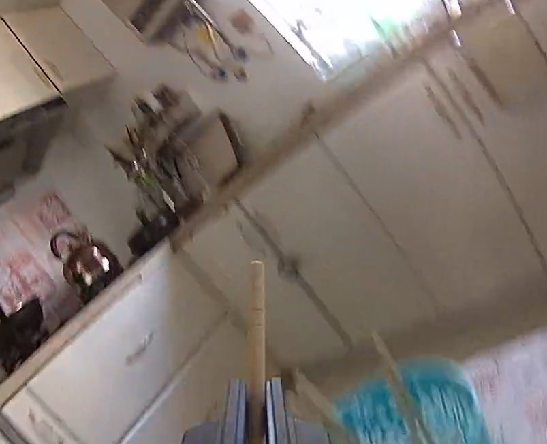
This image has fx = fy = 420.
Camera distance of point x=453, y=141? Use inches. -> 38.4 inches
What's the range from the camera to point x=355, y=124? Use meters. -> 1.081 meters
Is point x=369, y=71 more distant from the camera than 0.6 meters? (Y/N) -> Y
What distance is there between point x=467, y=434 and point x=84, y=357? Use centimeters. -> 121.9 centimeters
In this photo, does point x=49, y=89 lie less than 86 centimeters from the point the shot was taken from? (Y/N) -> N
